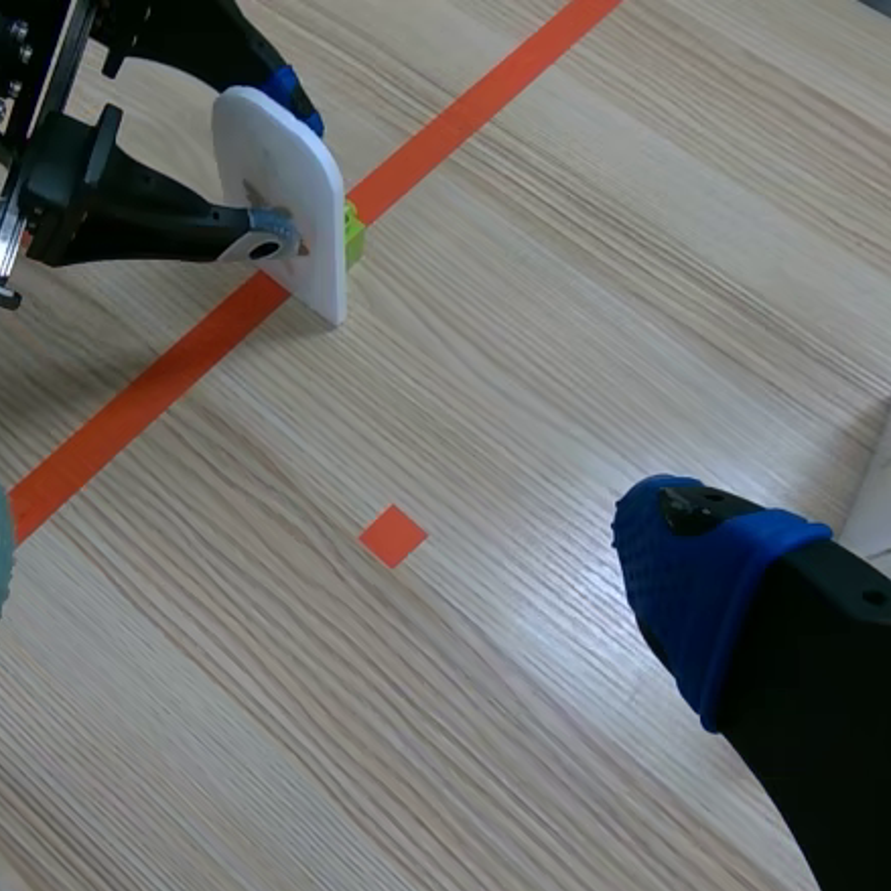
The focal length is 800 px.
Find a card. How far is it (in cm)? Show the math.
Location: (289, 187)
Edge pixels: (231, 90), (346, 305)
Size in the image = √((346 - 231)² + (305 - 90)²) = 244 px
True size ≈ 9.3 cm
Distance from the camera = focal length · true size / size in the image = 800 · 9.3 / 244 = 30.5 cm
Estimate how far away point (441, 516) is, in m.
0.32
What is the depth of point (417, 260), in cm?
36.0
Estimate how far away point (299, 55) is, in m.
0.40
